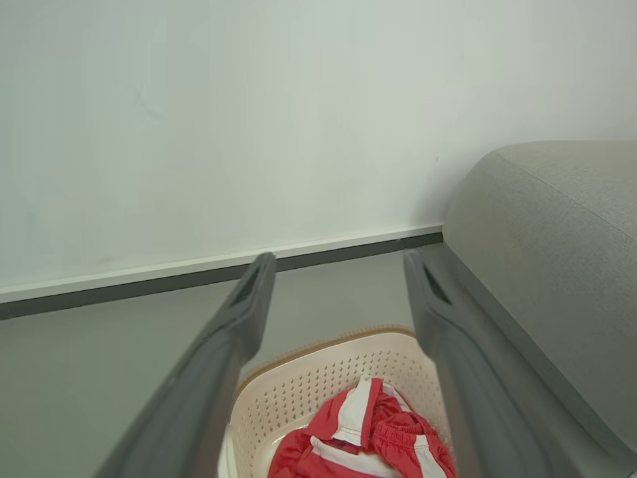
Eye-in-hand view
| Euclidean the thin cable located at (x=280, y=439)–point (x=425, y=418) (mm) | no thin cable visible |
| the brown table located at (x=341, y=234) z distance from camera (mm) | not in frame |
| basket position in the image | (x=310, y=392) |
